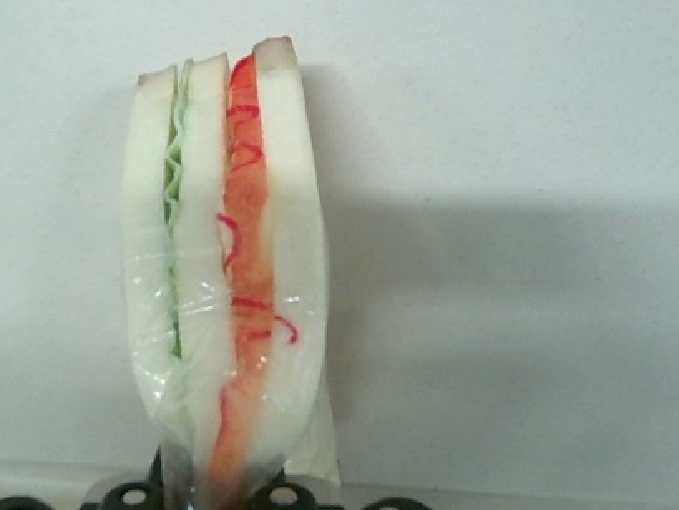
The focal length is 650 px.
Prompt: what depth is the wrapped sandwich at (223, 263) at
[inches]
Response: Depth: 5.5 in.

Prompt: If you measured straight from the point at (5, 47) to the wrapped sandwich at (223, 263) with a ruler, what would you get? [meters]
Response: approx 0.129 m

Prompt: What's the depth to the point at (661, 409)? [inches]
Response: About 9.6 in from the camera.

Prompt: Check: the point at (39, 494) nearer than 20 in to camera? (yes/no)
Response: yes

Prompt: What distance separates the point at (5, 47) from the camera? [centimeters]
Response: I'd estimate 20.5 cm.

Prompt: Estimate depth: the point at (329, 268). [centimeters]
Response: It's roughly 22.5 cm from the lens.

